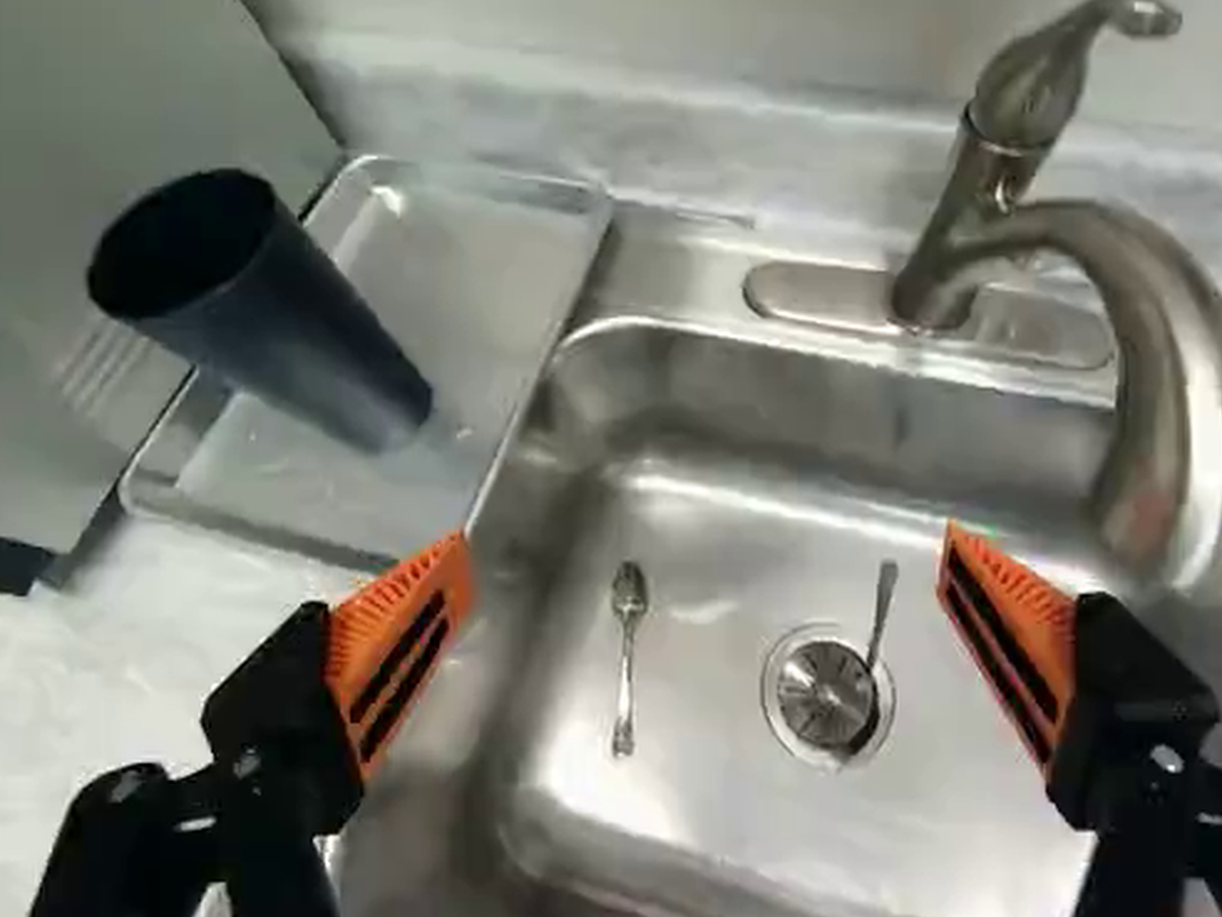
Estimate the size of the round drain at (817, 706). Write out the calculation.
Physical size ≈ 10.2 cm
Endpoints: (788, 746), (861, 649)
Apparent size = sqrt((861 - 788)^2 + (746 - 649)^2) = 121 px
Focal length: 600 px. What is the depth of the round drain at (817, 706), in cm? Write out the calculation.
Depth = focal length * physical size / apparent size = 600 * 10.2 / 121 = 50.6 cm
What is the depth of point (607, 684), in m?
0.520
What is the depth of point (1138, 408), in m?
0.188
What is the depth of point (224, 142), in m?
0.393
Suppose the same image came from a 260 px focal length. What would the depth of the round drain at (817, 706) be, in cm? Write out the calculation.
Depth = focal length * physical size / apparent size = 260 * 10.2 / 121 = 21.9 cm
